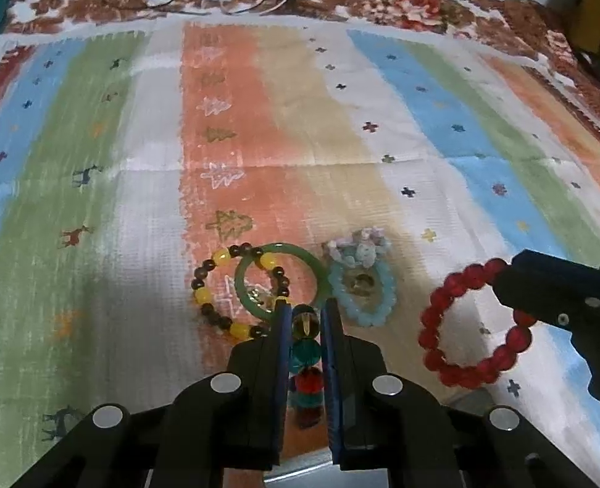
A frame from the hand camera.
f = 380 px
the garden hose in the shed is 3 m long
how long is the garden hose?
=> the garden hose is 3 m long.
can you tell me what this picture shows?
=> a black gripper reaches over a colourful striped cloth with several bangles and beaded loops on it.
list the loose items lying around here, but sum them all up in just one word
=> jewellery
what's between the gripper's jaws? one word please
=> beads
What's nearer the camera in this picture, the spot located at (82,182) or point (41,393)?
=> point (41,393)
